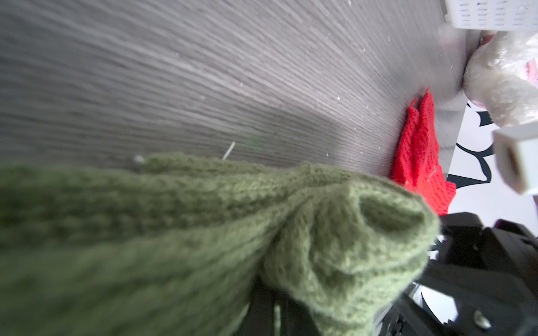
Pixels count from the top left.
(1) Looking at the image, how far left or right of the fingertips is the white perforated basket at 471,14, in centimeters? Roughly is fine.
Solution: right by 23 cm
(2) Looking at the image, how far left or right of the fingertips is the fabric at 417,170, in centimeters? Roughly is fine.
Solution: right by 17 cm
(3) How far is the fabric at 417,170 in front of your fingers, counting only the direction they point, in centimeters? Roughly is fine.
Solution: about 13 cm
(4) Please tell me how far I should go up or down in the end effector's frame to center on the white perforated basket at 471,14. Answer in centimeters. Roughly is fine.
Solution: up by 13 cm
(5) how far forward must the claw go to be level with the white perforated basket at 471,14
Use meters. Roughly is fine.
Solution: about 0.20 m
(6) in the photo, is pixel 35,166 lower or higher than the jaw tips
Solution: higher
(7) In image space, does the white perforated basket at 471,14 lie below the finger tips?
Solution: no
